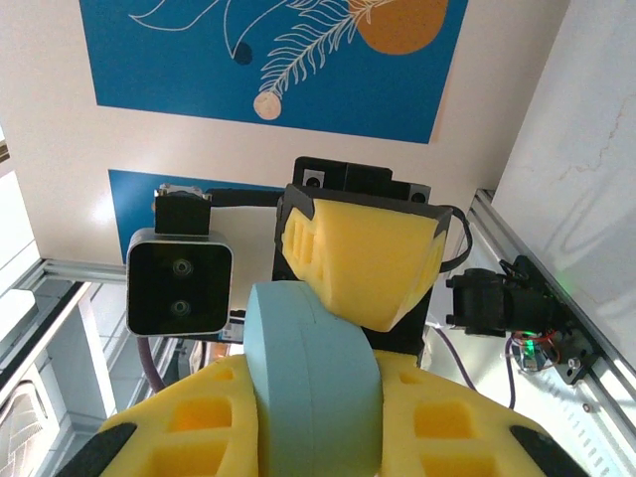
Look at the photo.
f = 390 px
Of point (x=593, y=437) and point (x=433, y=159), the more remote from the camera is point (x=433, y=159).
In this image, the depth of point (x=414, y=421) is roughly 6.5 centimetres.
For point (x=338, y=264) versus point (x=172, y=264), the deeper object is point (x=172, y=264).
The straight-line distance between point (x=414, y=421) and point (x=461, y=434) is 1.2 centimetres.
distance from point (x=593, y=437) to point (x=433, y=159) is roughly 49.9 centimetres
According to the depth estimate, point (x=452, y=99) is 69.3 centimetres from the camera.
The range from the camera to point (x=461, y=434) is 7.0 centimetres.
